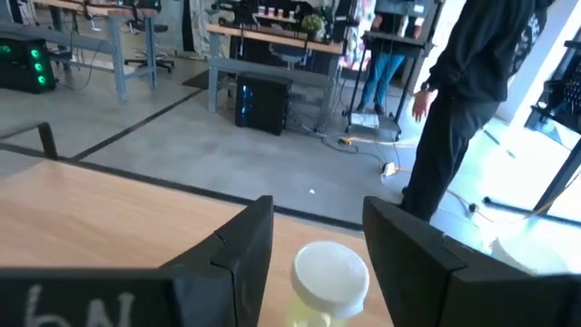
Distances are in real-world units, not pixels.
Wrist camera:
(1) Judging from the image, how far is the spot at pixel (569,79) from the spot at pixel (329,222)?
Solution: Measured point to point, the spot at pixel (569,79) and the spot at pixel (329,222) are 1.79 m apart.
(2) Quick one: depth of the person at (472,100)?
Solution: The person at (472,100) is at a depth of 1.32 m.
(3) camera to the spot at pixel (288,291) distance pls
Solution: From where the picture was taken, the spot at pixel (288,291) is about 0.16 m away.
(4) How far from the camera would you say the spot at pixel (437,295) is?
Solution: The spot at pixel (437,295) lies at roughly 0.06 m from the camera.
(5) What is the distance between the camera and the spot at pixel (329,222)?
Solution: Looking through the camera, the spot at pixel (329,222) is about 1.87 m away.
(6) Depth to the spot at pixel (569,79), please.
Solution: The estimated depth of the spot at pixel (569,79) from the camera is 1.86 m.
(7) Using depth, how far is the person at (472,100) from the spot at pixel (319,71)?
Solution: The distance separating the person at (472,100) and the spot at pixel (319,71) is roughly 2.11 m.
(8) Looking at this photo, what's the depth of the spot at pixel (319,71)?
Solution: As far as I can tell, the spot at pixel (319,71) is 3.23 m from the camera.
